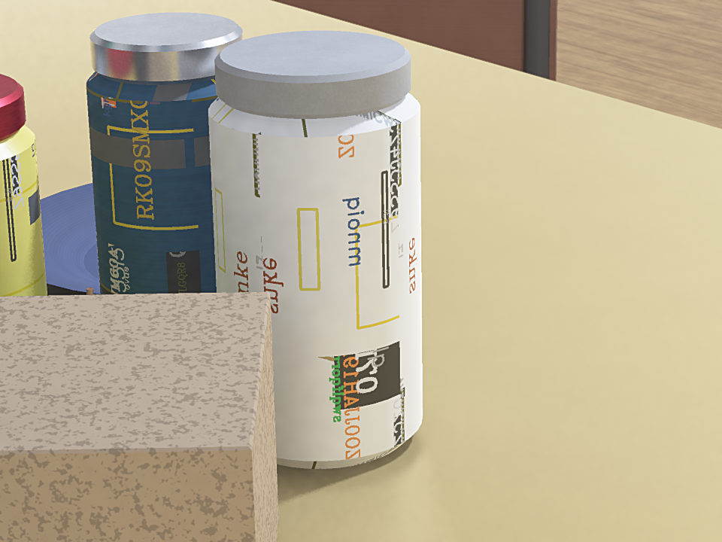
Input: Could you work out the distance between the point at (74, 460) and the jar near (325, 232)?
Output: 0.167 meters
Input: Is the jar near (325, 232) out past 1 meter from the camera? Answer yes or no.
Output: No
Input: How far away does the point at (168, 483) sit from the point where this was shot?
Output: 0.543 meters
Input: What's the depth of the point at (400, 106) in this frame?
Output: 0.688 meters
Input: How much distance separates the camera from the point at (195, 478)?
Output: 0.542 meters
